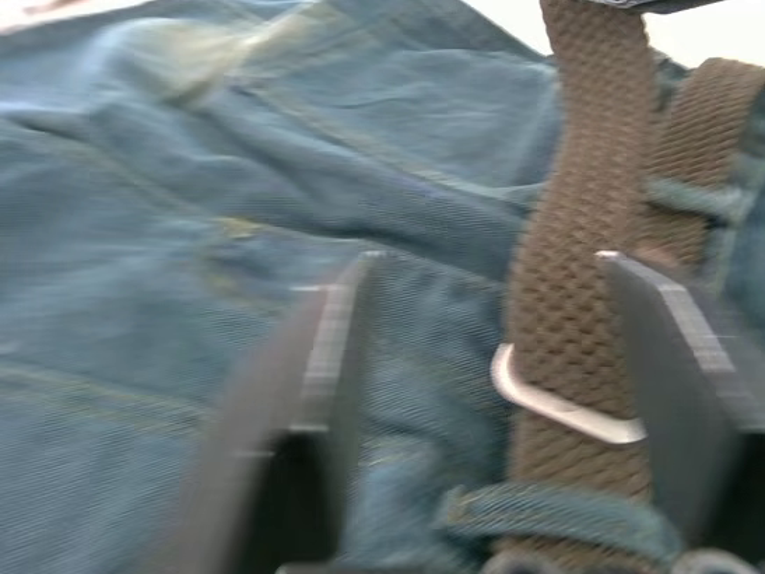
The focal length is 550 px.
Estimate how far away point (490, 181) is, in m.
0.244
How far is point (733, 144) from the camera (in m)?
0.225
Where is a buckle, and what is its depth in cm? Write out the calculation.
Position in the image: (561, 406)
Edge pixels: (493, 361), (628, 443)
Size in pixels = sqrt((628 - 493)^2 + (443 - 361)^2) = 158 px
True size: about 4.0 cm
Distance = focal length * true size / size in pixels = 550 * 4.0 / 158 = 13.9 cm
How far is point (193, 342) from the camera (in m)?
0.177
